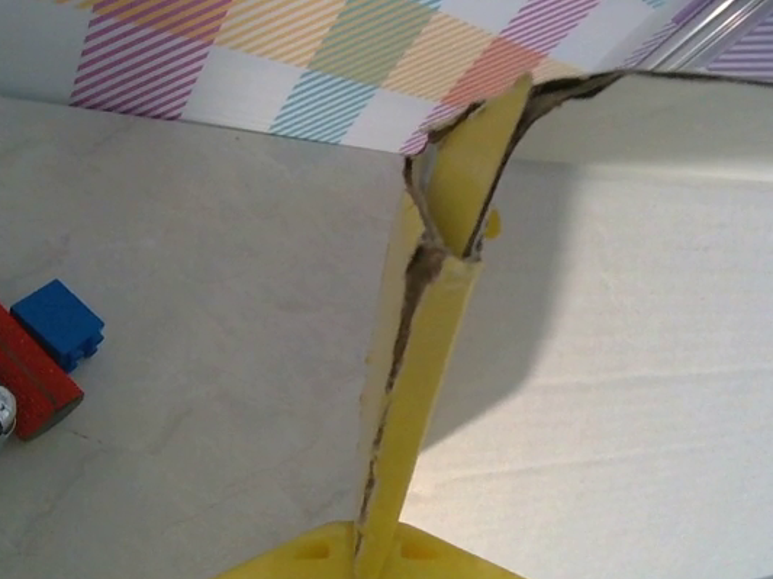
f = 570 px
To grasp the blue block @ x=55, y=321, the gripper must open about 3.4 centimeters.
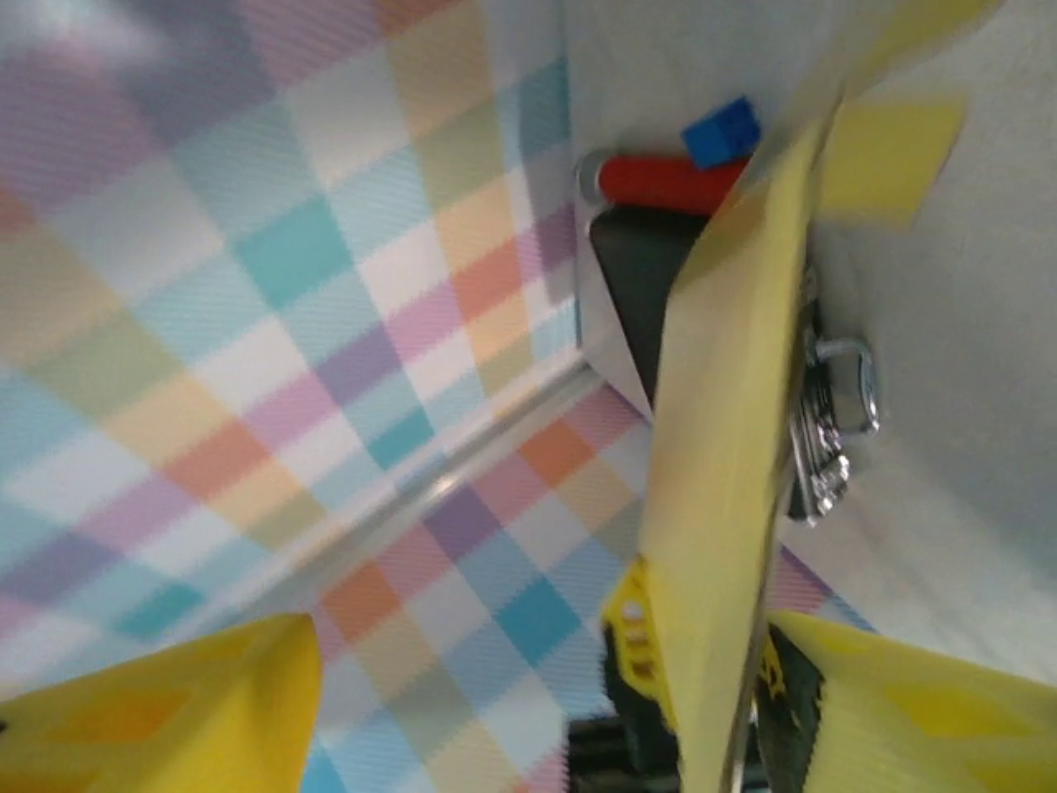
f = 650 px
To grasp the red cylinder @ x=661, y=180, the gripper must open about 4.1 centimeters.
